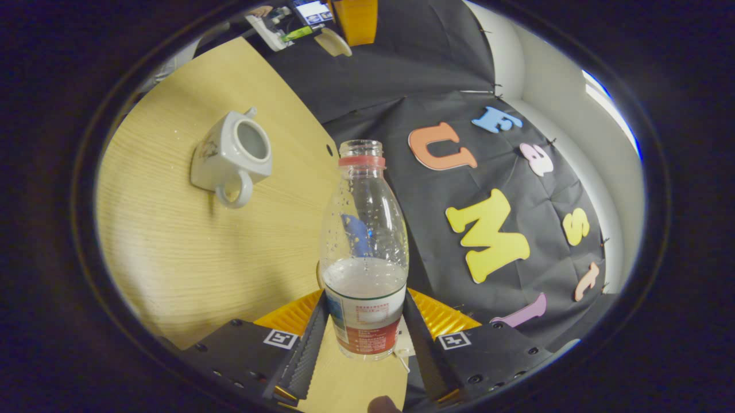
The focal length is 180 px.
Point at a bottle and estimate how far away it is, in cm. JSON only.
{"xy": [363, 254], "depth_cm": 9.9}
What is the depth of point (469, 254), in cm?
61.8
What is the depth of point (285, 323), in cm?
7.9
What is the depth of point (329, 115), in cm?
91.2
